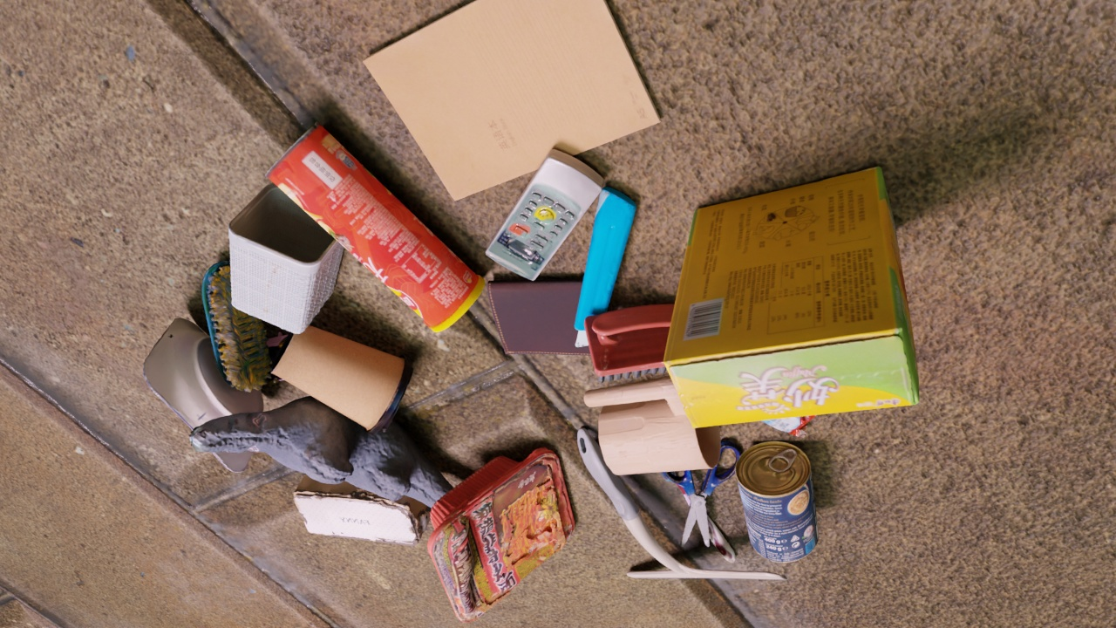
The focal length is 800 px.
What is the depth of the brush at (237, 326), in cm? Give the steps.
Edges: (220, 261), (252, 390)
Actual size parallel to the image plane ≈ 14.5 cm
Apparent size = √((252 - 220)² + (390 - 261)²) = 133 px
Distance from the camera = focal length · actual size / apparent size = 800 · 14.5 / 133 = 87.2 cm
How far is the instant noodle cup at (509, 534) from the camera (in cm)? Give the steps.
Edges: (436, 573), (564, 477)
Actual size parallel to the image plane ≈ 18.8 cm
Apparent size = √((564 - 436)² + (573 - 477)²) = 160 px
Distance from the camera = focal length · actual size / apparent size = 800 · 18.8 / 160 = 94.0 cm
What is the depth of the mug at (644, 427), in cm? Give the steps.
Edges: (597, 430), (719, 430)
Actual size parallel to the image plane ≈ 12.3 cm
Apparent size = 719 - 597 = 122 px
Distance from the camera = focal length · actual size / apparent size = 800 · 12.3 / 122 = 80.7 cm
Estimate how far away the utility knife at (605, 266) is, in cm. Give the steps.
Edges: (618, 190), (586, 346)
Actual size parallel to the image plane ≈ 14.7 cm
Apparent size = √((618 - 586)² + (346 - 190)²) = 159 px
Distance from the camera = focal length · actual size / apparent size = 800 · 14.7 / 159 = 74.0 cm
